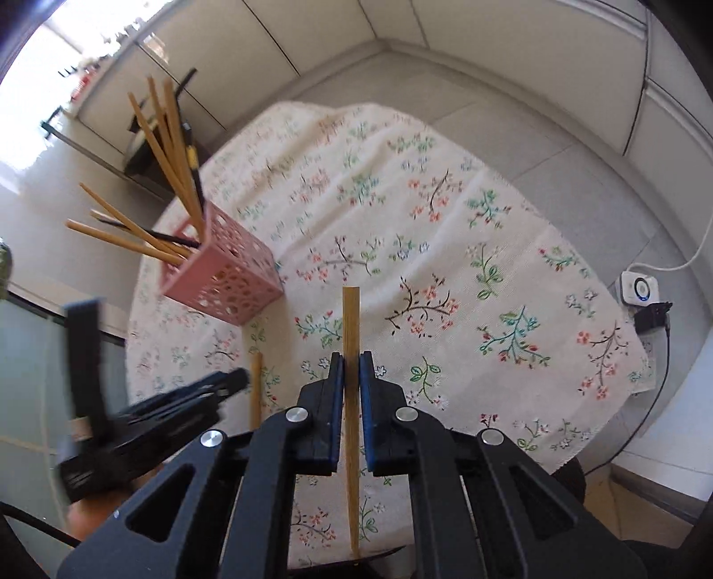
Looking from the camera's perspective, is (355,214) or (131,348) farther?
(131,348)

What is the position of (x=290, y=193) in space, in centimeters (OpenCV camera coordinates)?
(-7.6, -12.6, 31.9)

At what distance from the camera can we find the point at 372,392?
3.61 inches

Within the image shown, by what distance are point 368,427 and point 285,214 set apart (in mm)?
281

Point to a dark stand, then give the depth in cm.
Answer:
(146, 156), 64.7 cm

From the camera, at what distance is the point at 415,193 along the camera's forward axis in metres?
0.244

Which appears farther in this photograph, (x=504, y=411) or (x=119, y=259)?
(x=119, y=259)

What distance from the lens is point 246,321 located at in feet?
0.908

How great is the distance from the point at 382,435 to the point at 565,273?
7.48 inches

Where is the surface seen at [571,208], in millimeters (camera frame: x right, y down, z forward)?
(448, -176, 409)

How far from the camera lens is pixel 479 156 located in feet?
1.753

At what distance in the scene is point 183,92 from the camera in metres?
0.726

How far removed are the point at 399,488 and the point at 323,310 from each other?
0.531 ft

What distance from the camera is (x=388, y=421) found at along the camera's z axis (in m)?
0.078

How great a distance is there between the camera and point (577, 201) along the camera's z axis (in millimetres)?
405

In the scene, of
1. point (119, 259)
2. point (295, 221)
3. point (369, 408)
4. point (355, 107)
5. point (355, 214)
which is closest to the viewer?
point (369, 408)

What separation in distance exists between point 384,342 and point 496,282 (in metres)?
0.100

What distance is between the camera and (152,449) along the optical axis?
0.096 m
